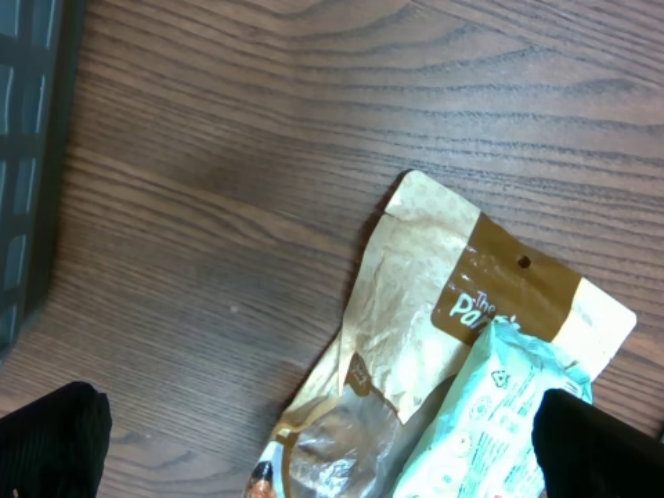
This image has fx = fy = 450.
Q1. From which side should air be blown at the shiny crinkled plastic wrapper @ (450,274) to move it away from the photo's middle, right or left?
A1. left

Q2. Which of the shiny crinkled plastic wrapper @ (450,274) or the teal packet @ (472,458) has the larger y coordinate if y increases downward in the image?
A2. the teal packet

Q3. If you index the photo as a matrix with rows counted from the top, does the shiny crinkled plastic wrapper @ (450,274) sit in an earlier row than the teal packet @ (472,458)?
A3. yes

Q4. If the teal packet @ (472,458) is the target, is a leftward correction in the camera view the wrong move?
A4. yes

